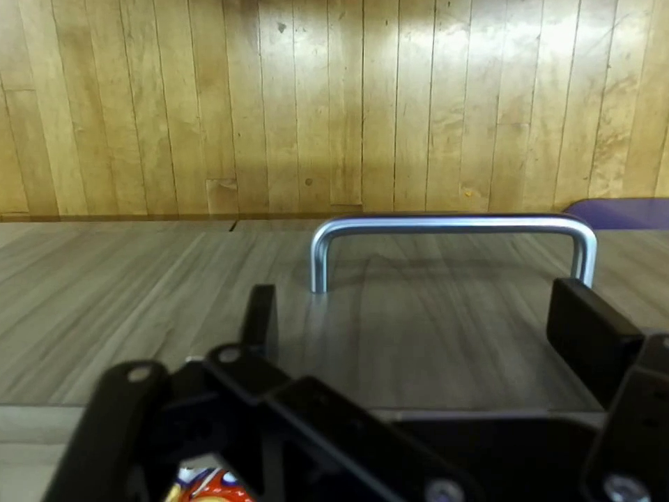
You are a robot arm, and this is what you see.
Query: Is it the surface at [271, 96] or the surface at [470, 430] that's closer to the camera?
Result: surface at [470, 430]
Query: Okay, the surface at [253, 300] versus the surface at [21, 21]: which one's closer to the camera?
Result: surface at [253, 300]
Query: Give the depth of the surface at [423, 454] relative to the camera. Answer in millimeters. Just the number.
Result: 78
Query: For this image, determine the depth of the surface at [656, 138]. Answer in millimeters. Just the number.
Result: 929
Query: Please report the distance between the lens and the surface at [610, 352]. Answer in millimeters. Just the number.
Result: 131
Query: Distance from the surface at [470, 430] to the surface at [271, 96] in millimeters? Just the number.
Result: 871
